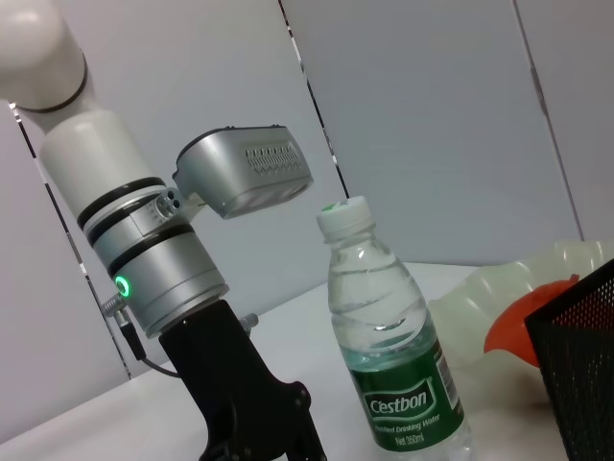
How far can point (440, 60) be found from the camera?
65.1 centimetres

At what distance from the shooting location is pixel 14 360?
0.759 metres

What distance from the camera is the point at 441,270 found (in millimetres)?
767

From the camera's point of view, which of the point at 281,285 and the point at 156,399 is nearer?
the point at 156,399

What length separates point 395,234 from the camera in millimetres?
860

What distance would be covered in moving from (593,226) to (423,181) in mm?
236

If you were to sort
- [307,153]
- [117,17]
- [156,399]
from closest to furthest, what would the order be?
[156,399]
[117,17]
[307,153]

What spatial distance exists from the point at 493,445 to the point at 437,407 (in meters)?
0.060

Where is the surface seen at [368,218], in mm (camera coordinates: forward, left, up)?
(340, -33, 8)

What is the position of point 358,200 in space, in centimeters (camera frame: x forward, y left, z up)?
(34.0, -2.6, 1.8)

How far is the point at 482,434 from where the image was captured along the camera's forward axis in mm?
385

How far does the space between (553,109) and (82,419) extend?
0.622 metres

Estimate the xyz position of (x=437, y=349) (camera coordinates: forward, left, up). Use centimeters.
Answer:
(34.8, -7.4, -7.0)

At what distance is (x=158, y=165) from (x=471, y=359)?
54.0 cm

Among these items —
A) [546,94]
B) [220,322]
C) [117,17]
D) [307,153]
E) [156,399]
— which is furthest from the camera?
[307,153]

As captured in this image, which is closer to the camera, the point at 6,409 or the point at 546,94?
the point at 546,94

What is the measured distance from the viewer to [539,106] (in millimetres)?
567

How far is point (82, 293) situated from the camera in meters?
0.792

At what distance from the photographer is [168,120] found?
82.6 centimetres

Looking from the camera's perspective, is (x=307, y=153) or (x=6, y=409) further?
(x=307, y=153)

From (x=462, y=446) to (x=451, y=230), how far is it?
429 mm

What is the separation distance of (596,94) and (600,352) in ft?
1.140

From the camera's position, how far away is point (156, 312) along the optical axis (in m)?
0.315
